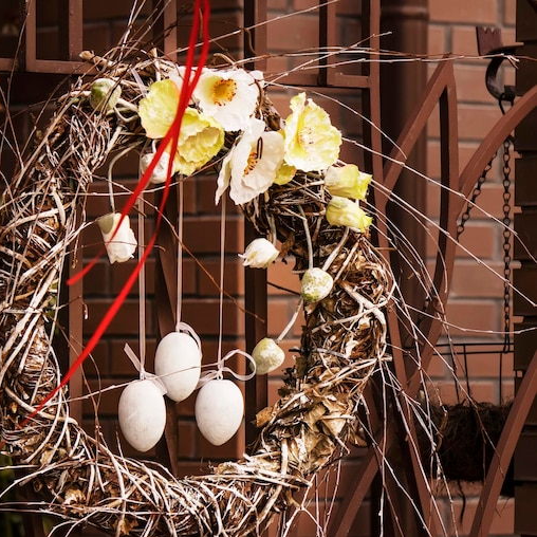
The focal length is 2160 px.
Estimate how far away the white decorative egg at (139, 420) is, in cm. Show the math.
Edge pixels: (143, 379), (142, 453)
Physical size ≈ 6.6 cm
Size in pixels = √((143 - 142)² + (453 - 379)²) = 74 px
Distance from the camera = focal length × physical size / size in pixels = 2160 × 6.6 / 74 = 192.6 cm
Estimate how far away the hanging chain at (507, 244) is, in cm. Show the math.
Edge pixels: (507, 137), (505, 351)
Physical size ≈ 24.6 cm
Size in pixels = √((507 - 505)² + (351 - 137)²) = 214 px
Distance from the camera = focal length × physical size / size in pixels = 2160 × 24.6 / 214 = 248.3 cm
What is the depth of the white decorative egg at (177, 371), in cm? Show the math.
Edge pixels: (181, 331), (176, 402)
Physical size ≈ 6.4 cm
Size in pixels = √((181 - 176)² + (402 - 331)²) = 71 px
Distance from the camera = focal length × physical size / size in pixels = 2160 × 6.4 / 71 = 194.7 cm
